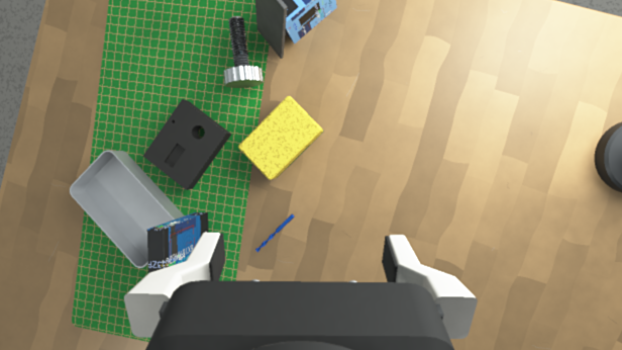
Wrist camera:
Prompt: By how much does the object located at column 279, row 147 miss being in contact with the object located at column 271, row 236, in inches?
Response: 2.0

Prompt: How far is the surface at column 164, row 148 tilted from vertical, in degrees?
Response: 90

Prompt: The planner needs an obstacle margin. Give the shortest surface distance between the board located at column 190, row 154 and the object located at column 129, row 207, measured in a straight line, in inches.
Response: 0.9

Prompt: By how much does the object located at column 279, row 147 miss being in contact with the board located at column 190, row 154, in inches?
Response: 1.0

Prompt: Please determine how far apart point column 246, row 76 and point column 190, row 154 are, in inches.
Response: 5.0

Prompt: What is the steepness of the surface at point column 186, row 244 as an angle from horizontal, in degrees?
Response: 90

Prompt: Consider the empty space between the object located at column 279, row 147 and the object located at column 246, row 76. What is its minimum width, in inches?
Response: 1.5

